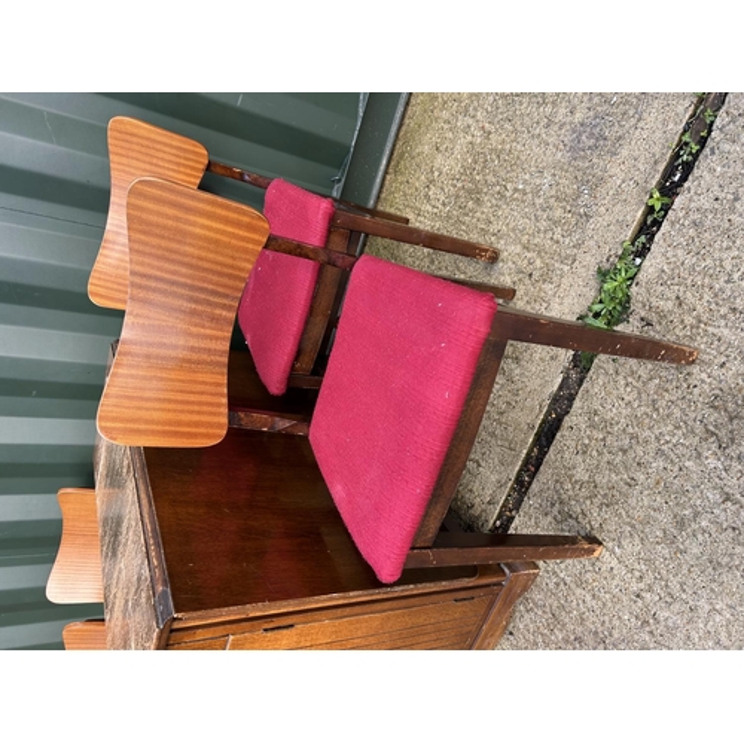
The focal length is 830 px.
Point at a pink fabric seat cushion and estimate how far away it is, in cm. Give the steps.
Position in the image: (393, 402)
Endpoints: (378, 578), (417, 271)
Span in the image = √((417 - 378)² + (578 - 271)²) = 309 px
Physical span ≈ 42.0 cm
Depth = focal length · physical span / span in the image = 830 · 42.0 / 309 = 112.8 cm
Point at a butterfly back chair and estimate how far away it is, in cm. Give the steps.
Position in the image: (380, 398)
Endpoints: (130, 295), (598, 545)
Span in the image = √((598 - 130)² + (545 - 295)²) = 531 px
Physical span ≈ 72.0 cm
Depth = focal length · physical span / span in the image = 830 · 72.0 / 531 = 112.5 cm
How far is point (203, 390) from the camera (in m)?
1.27
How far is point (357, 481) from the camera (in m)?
1.18
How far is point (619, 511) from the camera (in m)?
1.32
